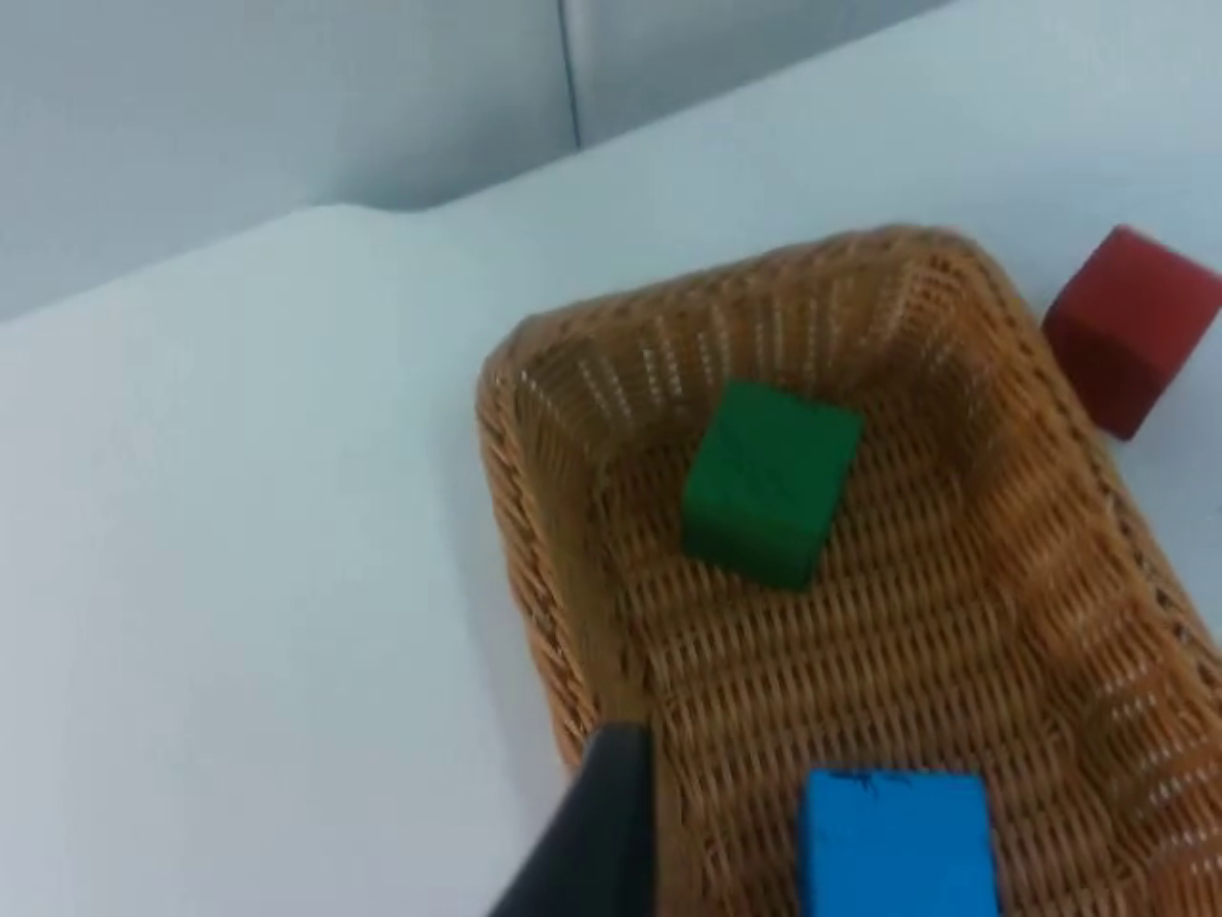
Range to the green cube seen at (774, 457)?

39.3 cm

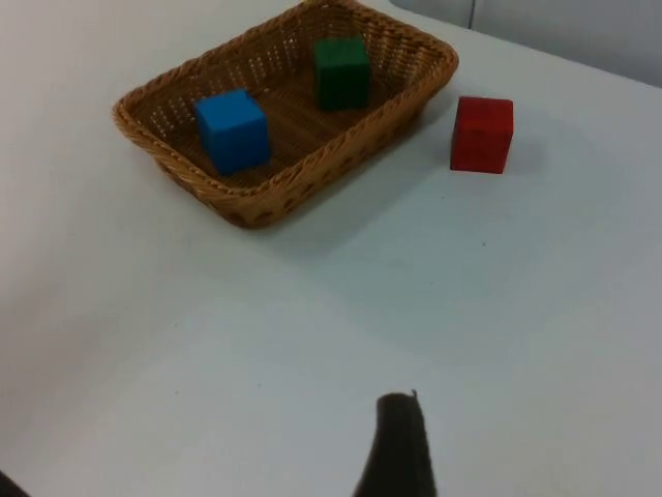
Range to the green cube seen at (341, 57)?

60.9 cm

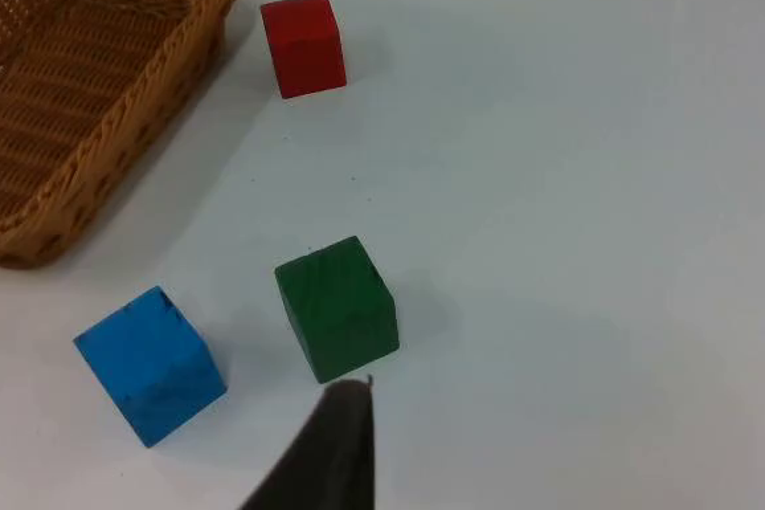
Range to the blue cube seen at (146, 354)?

39.9 cm

